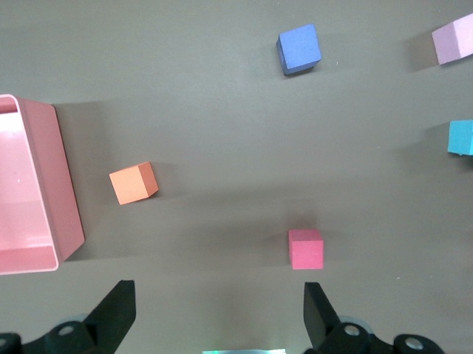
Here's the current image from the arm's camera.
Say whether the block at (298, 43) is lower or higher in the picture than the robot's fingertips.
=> higher
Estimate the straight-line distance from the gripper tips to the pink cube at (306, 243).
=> 15.6 inches
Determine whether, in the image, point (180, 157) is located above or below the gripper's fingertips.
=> above
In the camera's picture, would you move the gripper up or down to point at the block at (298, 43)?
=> up
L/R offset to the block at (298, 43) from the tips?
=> 4.2 inches to the right
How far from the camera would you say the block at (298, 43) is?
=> 18.4 inches
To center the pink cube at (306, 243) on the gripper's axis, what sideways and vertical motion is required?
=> 5.3 inches to the right and 3.4 inches down
